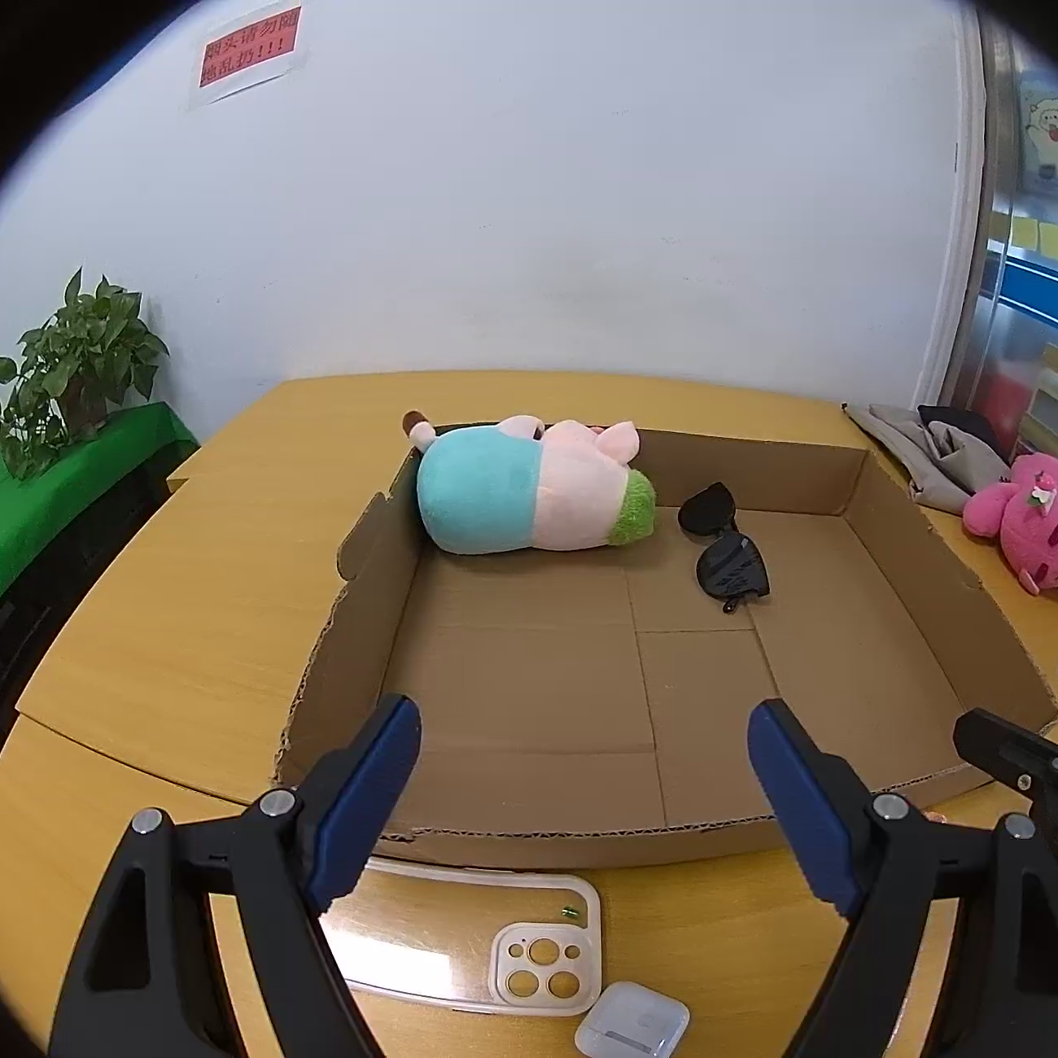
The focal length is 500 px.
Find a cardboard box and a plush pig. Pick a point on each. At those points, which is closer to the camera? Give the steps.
Cardboard box: at (586, 692), depth ≈ 29.9 cm
Plush pig: at (504, 487), depth ≈ 34.3 cm
Compare the depths: 29.9 < 34.3
Closer: cardboard box
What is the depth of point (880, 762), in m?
0.261
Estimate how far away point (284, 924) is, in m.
0.046
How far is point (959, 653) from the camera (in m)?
0.303
